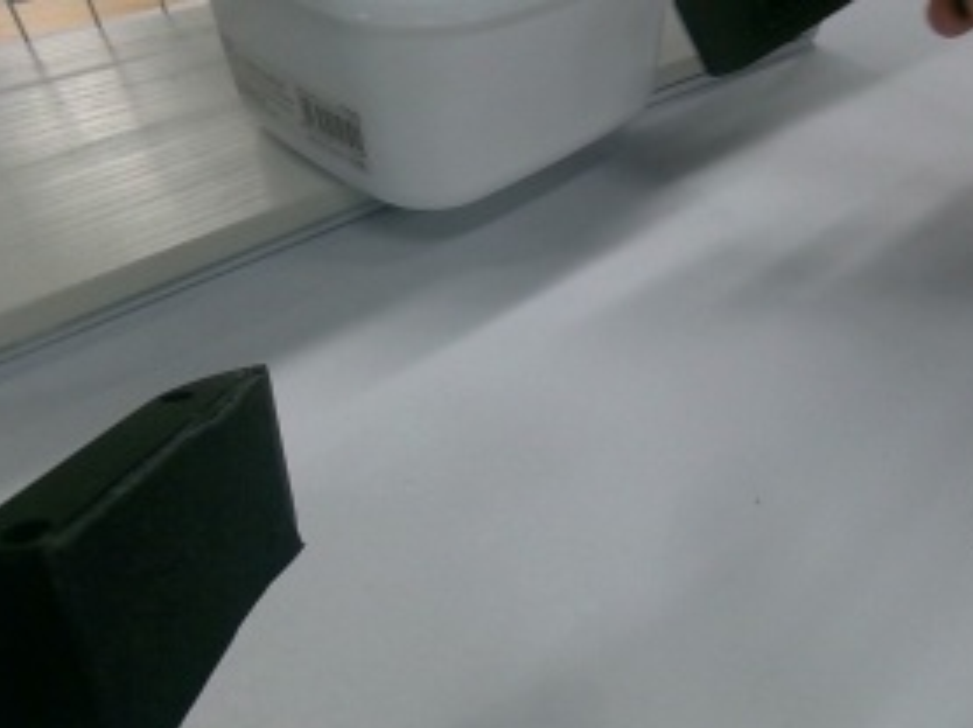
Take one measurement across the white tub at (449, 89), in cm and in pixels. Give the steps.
Real span ≈ 12.2 cm
Edge pixels: (250, 105), (638, 105)
Apparent span = 638 − 250 = 388 px
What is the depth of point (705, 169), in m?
0.280
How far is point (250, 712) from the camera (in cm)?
14.1
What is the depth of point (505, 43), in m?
0.197
